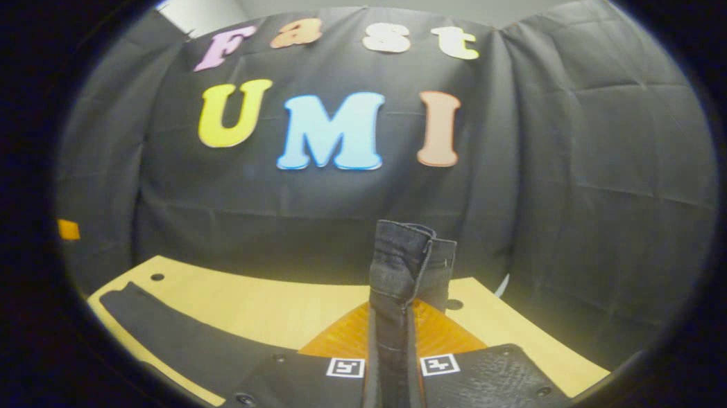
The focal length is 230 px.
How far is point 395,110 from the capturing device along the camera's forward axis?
0.700m

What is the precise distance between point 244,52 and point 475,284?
1.462 meters

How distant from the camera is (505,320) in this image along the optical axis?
0.373 meters

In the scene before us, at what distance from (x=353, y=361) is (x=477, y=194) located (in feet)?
2.620

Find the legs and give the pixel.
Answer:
(172, 338)

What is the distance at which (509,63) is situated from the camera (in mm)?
628

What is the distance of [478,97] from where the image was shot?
2.325ft

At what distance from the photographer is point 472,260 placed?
0.761m

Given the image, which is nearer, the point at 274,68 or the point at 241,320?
the point at 241,320

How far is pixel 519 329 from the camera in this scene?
0.322 m

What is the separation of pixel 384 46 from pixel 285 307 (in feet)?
3.554

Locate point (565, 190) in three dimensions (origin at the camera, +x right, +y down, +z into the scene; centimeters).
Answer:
(61.8, -4.2, 47.3)

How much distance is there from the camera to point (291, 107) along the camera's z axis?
27.41 inches

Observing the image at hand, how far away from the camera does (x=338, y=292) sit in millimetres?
573

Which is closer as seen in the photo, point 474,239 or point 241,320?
point 241,320

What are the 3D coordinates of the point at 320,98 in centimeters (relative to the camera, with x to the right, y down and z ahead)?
(-16.4, -42.4, 69.9)

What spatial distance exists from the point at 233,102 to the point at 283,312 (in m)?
0.873

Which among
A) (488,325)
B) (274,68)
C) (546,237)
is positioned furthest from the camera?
(274,68)
